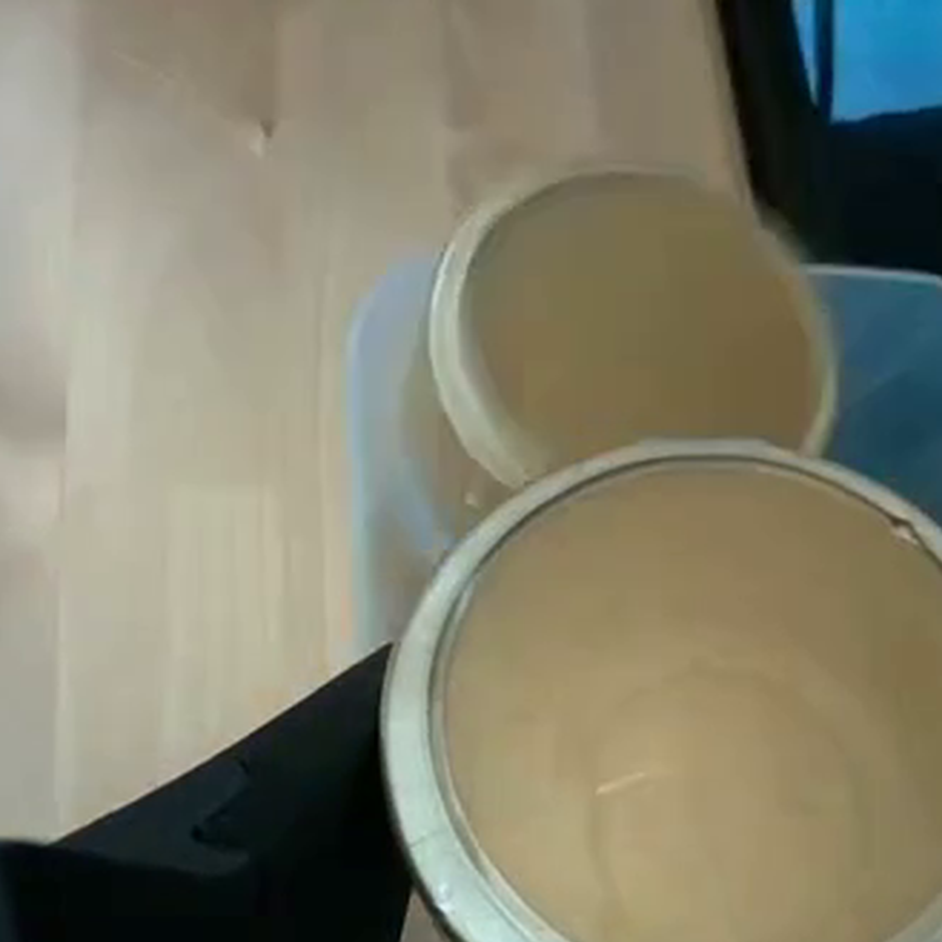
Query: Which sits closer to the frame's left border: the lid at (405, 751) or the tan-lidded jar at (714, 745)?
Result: The lid
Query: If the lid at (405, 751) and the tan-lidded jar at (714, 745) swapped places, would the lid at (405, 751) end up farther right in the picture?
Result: Yes
